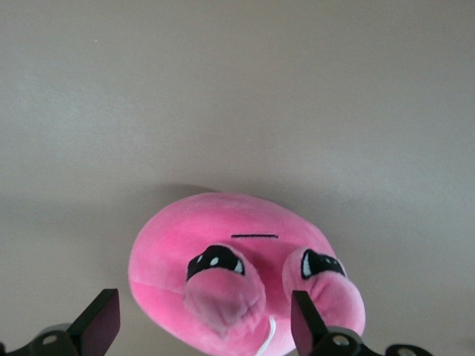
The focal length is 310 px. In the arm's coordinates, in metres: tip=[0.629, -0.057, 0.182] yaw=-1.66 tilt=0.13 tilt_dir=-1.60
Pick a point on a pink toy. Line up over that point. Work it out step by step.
Pink toy: at (220, 259)
Spot straight below the gripper: (202, 295)
Offset right in the picture ≈ 0.014 m
Offset up in the picture ≈ 0.017 m
Picture right, in the arm's axes = (cos(yaw), sin(yaw)) = (cos(-1.66), sin(-1.66)) = (-0.089, -0.996)
Picture up, in the arm's axes = (-sin(yaw), cos(yaw)) = (0.996, -0.089)
Move = offset right * picture right + offset up * picture up = 0.014 * (-0.089, -0.996) + 0.017 * (0.996, -0.089) = (0.016, -0.015) m
New position = tip + move = (0.629, -0.057) + (0.016, -0.015) = (0.645, -0.072) m
Length of the move = sqrt(0.016^2 + (-0.015)^2) = 0.022 m
Lined up to begin with (within 0.02 m)? 0.022 >= 0.02, so no
